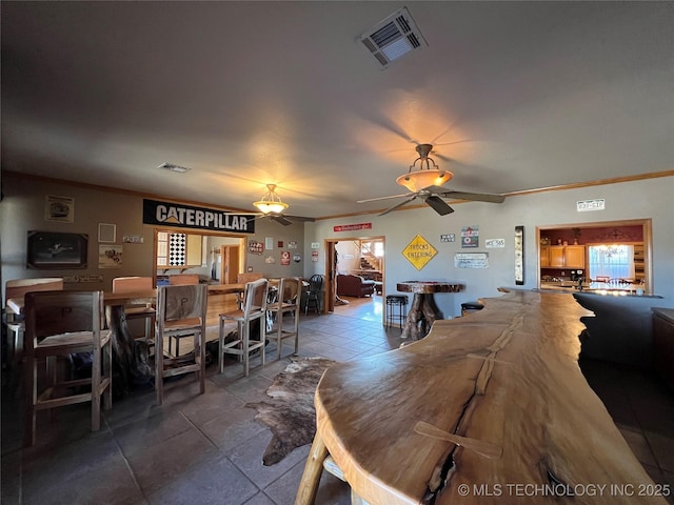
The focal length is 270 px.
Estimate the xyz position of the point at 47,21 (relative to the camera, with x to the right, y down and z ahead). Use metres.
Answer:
(-1.41, -1.12, 1.29)

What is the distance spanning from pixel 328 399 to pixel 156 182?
446 cm

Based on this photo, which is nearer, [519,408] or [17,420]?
[519,408]

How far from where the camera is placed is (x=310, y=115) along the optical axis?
2.11 metres

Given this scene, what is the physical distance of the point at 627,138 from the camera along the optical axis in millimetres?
2445

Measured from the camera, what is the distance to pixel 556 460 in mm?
522

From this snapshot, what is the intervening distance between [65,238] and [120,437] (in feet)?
11.4

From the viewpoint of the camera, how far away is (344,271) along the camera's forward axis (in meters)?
13.3

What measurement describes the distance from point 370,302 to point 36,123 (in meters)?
7.99

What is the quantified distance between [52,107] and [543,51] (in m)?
3.32

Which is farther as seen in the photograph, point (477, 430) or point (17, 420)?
point (17, 420)

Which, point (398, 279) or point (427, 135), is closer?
point (427, 135)

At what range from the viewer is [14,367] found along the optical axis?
3.01m

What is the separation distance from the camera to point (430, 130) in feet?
7.60

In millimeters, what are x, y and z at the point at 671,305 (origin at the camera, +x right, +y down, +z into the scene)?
(4162, 662, 3309)

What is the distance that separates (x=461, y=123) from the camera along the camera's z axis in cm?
220

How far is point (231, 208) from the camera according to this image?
6.02 m

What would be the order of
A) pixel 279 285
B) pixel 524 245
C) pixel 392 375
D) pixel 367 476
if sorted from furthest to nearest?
pixel 524 245, pixel 279 285, pixel 392 375, pixel 367 476

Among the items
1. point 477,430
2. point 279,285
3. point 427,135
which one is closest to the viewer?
point 477,430

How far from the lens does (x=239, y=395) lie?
2.62 m

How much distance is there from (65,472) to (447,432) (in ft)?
7.80

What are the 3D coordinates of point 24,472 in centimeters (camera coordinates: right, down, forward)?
(-191, 135, 163)

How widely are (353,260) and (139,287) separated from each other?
10.8 metres
